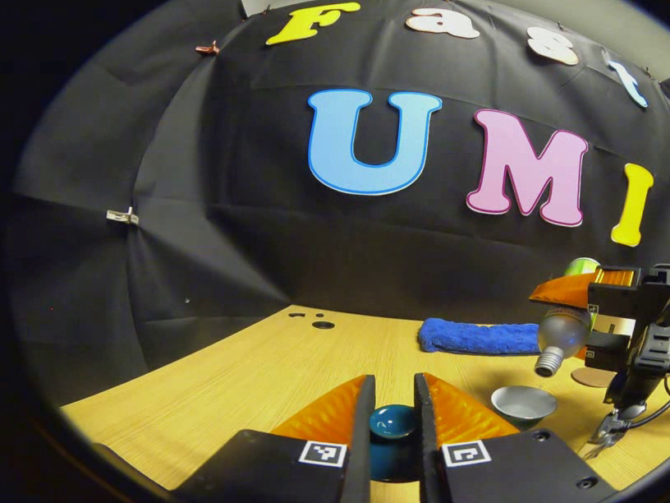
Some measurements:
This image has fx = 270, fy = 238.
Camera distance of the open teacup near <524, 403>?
about 190 mm
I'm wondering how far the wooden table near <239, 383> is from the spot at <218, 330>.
about 479 mm
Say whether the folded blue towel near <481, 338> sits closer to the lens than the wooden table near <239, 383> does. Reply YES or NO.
NO
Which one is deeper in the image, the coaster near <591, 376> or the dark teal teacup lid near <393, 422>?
the coaster
